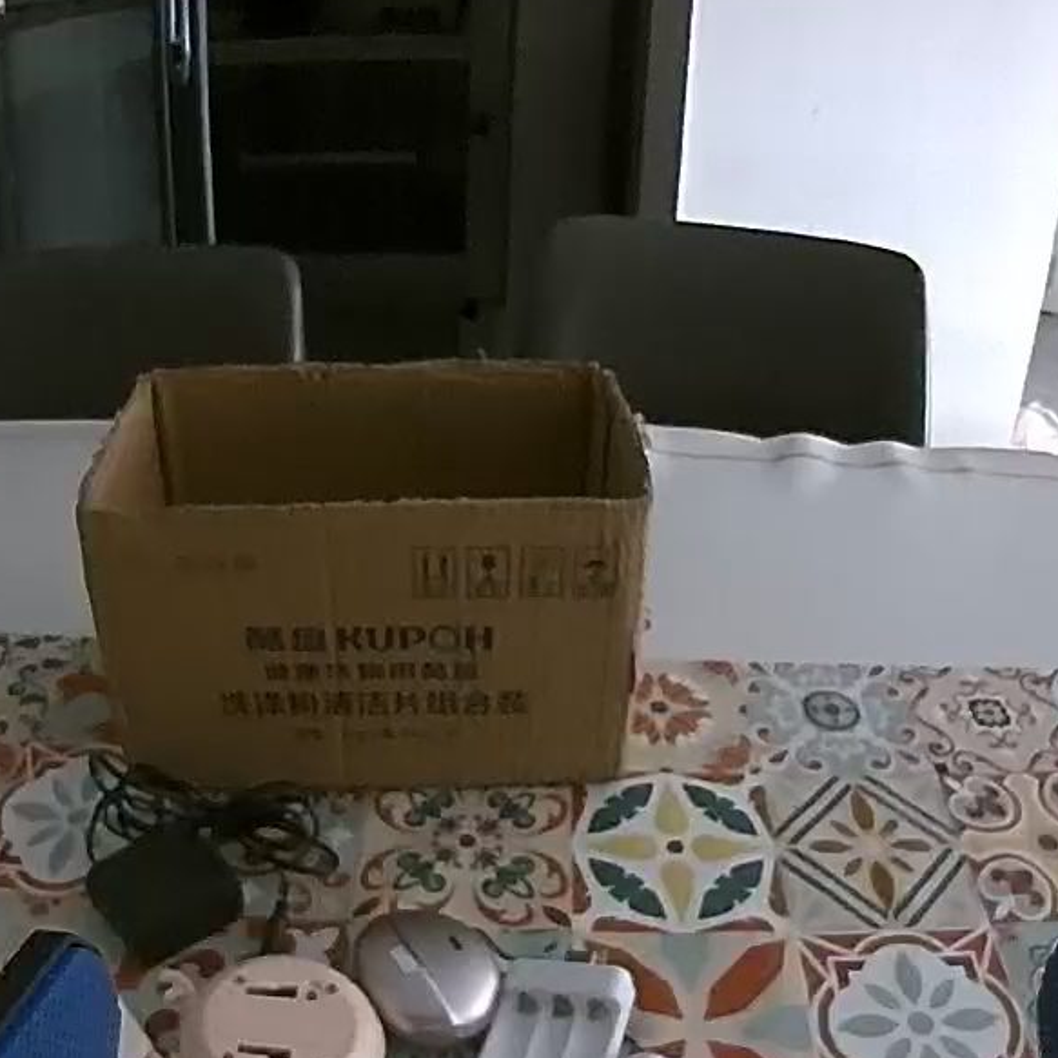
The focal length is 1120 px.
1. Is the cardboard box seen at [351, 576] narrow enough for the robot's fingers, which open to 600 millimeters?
Yes.
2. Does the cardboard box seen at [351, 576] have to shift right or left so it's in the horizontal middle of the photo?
right
